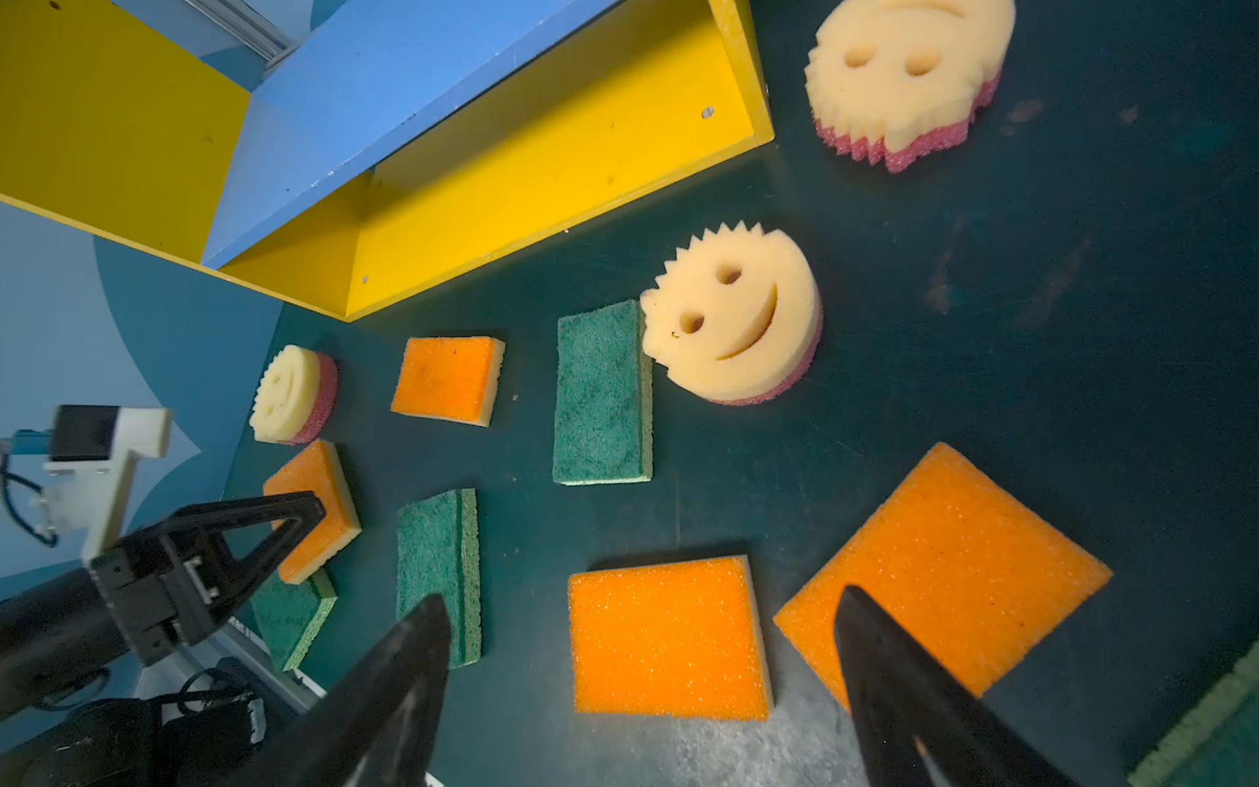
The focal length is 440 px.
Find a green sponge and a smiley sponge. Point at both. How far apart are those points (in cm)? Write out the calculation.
Green sponge: pixel (605, 367), depth: about 30.8 cm
Smiley sponge: pixel (732, 307), depth: about 25.5 cm
Difference across the image: about 8.3 cm
Depth difference = 30.8 - 25.5 = 5.3 cm
Total distance = sqrt(difference across the image^2 + depth difference^2) = sqrt(8.3^2 + 5.3^2) = 9.8 cm
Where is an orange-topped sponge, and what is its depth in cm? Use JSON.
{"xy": [964, 564], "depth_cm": 19.0}
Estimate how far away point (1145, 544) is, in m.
0.181
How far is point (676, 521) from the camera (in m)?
0.278
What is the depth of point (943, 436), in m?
0.223
